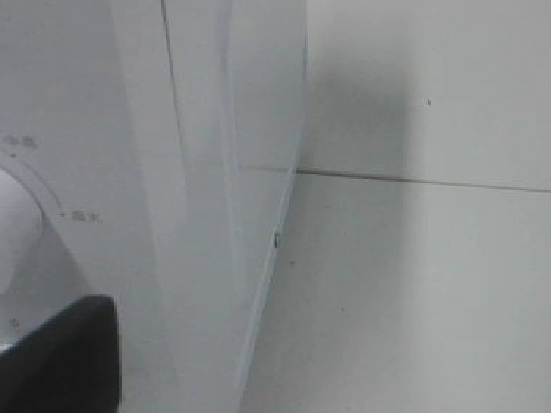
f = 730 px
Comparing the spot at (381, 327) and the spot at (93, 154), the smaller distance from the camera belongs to the spot at (93, 154).
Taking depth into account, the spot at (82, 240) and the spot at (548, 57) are 20.4 inches apart.
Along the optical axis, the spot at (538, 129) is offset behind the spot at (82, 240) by 13.0 inches.
